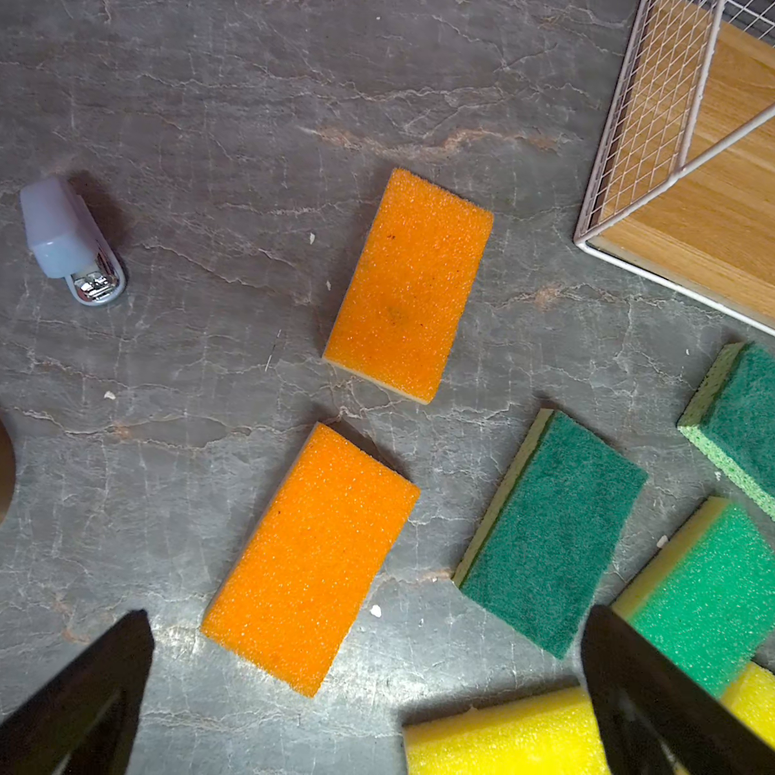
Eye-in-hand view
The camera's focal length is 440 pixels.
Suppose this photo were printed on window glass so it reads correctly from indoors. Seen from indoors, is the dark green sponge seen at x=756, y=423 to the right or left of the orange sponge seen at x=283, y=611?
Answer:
right
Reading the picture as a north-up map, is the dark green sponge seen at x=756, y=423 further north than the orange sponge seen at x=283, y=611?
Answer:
yes
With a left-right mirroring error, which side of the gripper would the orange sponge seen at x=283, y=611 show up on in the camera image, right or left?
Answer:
right
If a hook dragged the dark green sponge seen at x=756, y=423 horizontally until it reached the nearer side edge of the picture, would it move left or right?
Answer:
right
